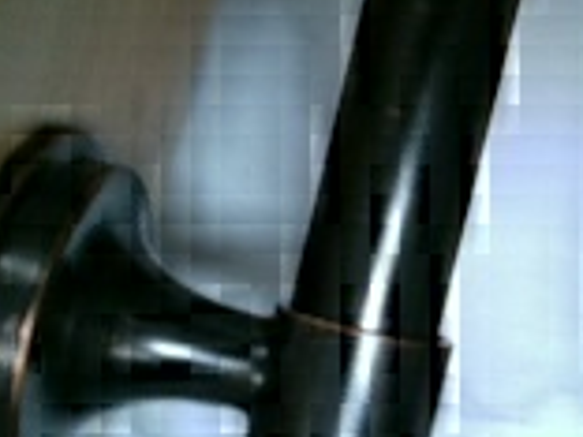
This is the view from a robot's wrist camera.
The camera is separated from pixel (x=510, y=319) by 9.4 in.
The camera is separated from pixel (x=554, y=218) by 9.3 in.
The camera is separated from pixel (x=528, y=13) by 9.4 in.
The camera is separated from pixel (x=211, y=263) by 9.8 in.
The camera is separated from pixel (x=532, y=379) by 9.3 in.
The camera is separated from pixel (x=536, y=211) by 9.3 in.
